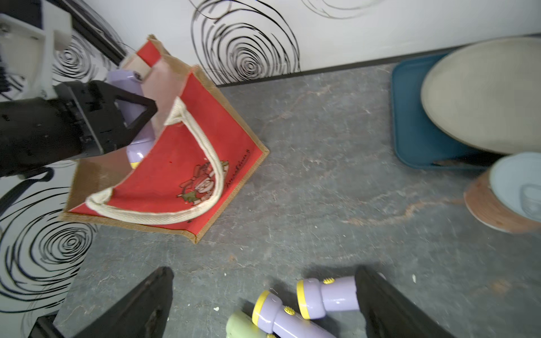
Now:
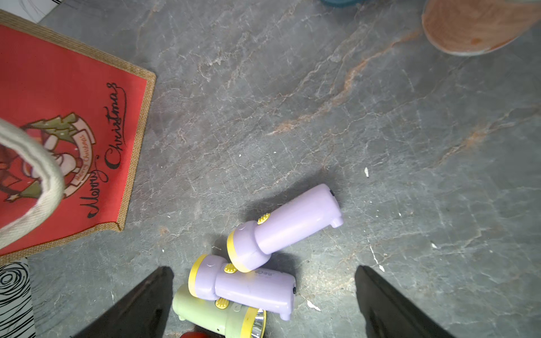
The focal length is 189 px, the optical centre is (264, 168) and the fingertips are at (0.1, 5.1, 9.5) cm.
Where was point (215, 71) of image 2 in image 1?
[313, 167]
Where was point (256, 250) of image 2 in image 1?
[320, 303]
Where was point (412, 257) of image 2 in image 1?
out of view
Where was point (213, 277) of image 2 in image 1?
[275, 311]
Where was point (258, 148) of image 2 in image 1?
[331, 227]
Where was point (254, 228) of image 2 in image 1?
[320, 285]
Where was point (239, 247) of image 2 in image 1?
[308, 296]
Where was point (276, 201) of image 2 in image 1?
[336, 272]
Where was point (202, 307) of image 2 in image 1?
[254, 335]
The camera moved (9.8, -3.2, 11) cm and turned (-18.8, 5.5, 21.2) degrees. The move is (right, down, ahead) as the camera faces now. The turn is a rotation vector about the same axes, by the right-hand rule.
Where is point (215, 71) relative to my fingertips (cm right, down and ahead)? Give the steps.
Same point in image 1: (313, 167)
Lens distortion: small
Without the rotation = (313, 167) rotated by (18.8, -5.5, -21.2) degrees = (281, 89)
Shift in x = 281 - 215 = 66 px
Pixels from centre = 281 - 264 = 17 px
Depth = (focal length * move right - pixels from centre * move ahead) / shift = (189 * 9.8 - 17 * 11) / 66 = (1852.2 - 187) / 66 = 1665.2 / 66 = 25.2 cm
Right of the camera: about -6.6 cm
Down from the camera: about -12.0 cm
From the fingertips = (right, down, depth) - fingertips = (-6.6, -12.0, 25.2) - (0.1, 5.1, 9.5) = (-6.7, -17.1, 15.7) cm
Between the fingers? no
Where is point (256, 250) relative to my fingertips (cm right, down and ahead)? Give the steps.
Same point in image 1: (320, 303)
Lens distortion: small
Without the rotation = (320, 303) rotated by (18.8, -5.5, -21.2) degrees = (322, 203)
Shift in x = 322 - 256 = 66 px
Pixels from centre = 322 - 264 = 58 px
Depth = (focal length * move right - pixels from centre * move ahead) / shift = (189 * 9.8 - 58 * 11) / 66 = (1852.2 - 638) / 66 = 1214.2 / 66 = 18.4 cm
Right of the camera: about -0.8 cm
Down from the camera: about 7.4 cm
From the fingertips = (right, down, depth) - fingertips = (-0.8, 7.4, 18.4) - (0.1, 5.1, 9.5) = (-0.9, 2.3, 8.9) cm
Between the fingers? no
